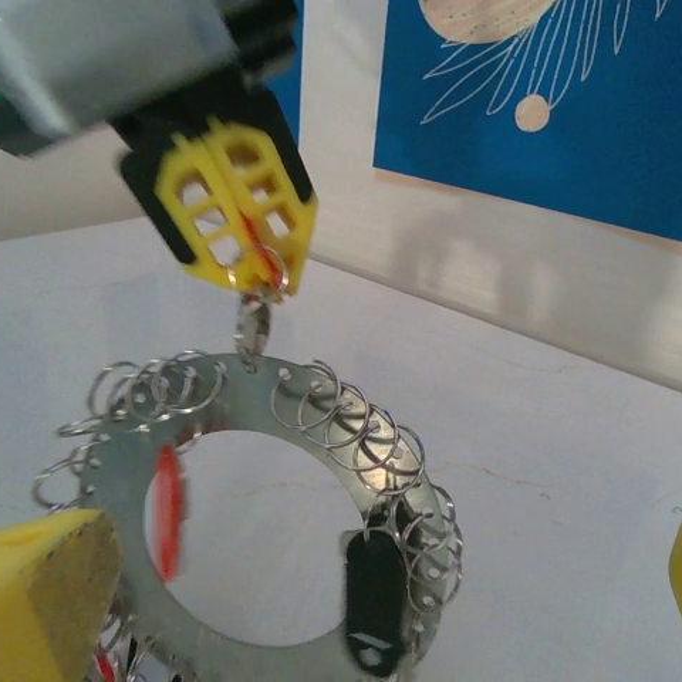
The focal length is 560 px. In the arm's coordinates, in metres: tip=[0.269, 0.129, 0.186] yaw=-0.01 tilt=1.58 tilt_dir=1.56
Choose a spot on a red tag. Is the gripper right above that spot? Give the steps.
Red tag: at (169, 483)
Where the gripper would land: below the image
Offset right in the image ≈ -0.067 m
Offset up in the image ≈ 0.072 m
Image right, in the arm's axes = (cos(yaw), sin(yaw)) = (cos(-0.01), sin(-0.01)) = (1.000, -0.010)
Image up, in the arm's axes = (-sin(yaw), cos(yaw)) = (0.010, 1.000)
Move = offset right × image right + offset up × image up = -0.067 × (1.000, -0.010) + 0.072 × (0.010, 1.000) = (-0.066, 0.073) m
Goal = tip + move = (0.269, 0.129) + (-0.066, 0.073) = (0.203, 0.202) m
Distance to move = √((-0.066)² + 0.073²) = 0.098 m
Lined up (within 0.02 m)? 0.098 ≥ 0.02, so no
